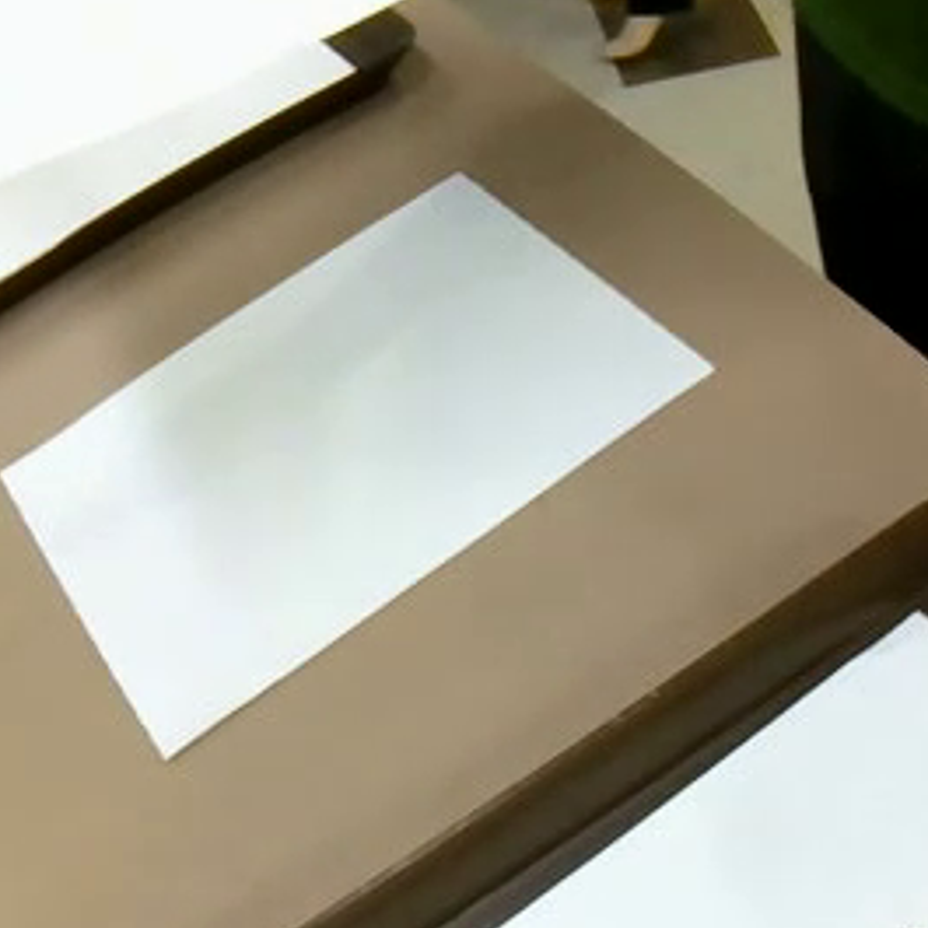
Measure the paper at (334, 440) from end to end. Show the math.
True span: about 29.4 cm
Endpoints: (81, 617), (584, 267)
Apparent span = sqrt((584 - 81)^2 + (617 - 267)^2) = 613 px
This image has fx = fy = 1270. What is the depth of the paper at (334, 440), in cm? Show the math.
Distance from the camera = focal length * true span / apparent span = 1270 * 29.4 / 613 = 60.9 cm
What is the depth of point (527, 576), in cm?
51.9
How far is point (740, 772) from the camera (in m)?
0.450
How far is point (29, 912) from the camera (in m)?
0.479
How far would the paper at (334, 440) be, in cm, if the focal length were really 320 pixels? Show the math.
Distance from the camera = focal length * true span / apparent span = 320 * 29.4 / 613 = 15.3 cm
